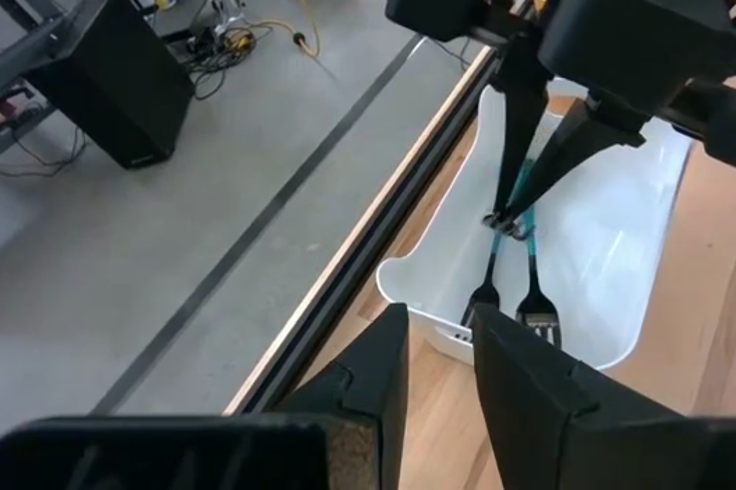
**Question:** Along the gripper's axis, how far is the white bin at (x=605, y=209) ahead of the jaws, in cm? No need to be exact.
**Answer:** Roughly 22 cm.

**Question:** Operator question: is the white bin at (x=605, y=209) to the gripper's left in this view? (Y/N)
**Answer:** N.

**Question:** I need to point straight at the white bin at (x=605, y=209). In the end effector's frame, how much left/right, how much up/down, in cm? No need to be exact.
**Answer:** Right 14 cm, then down 3 cm.

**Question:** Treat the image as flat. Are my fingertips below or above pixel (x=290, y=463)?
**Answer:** Above.

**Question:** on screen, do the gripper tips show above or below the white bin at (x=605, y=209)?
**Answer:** Below.

